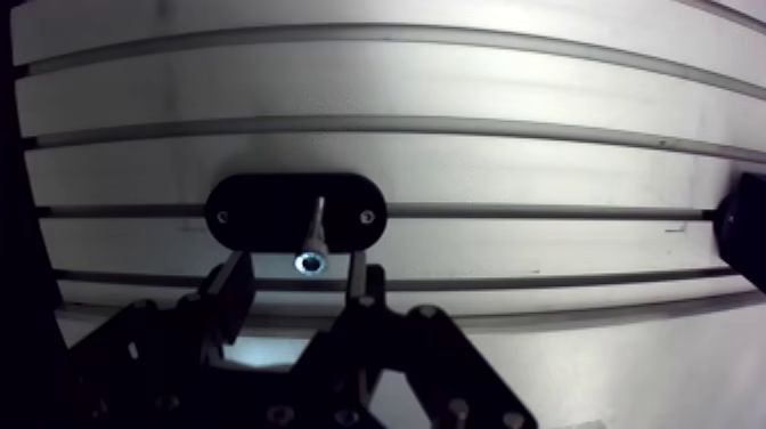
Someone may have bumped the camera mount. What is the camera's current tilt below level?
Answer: 68°.
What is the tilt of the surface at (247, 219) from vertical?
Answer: 83°.
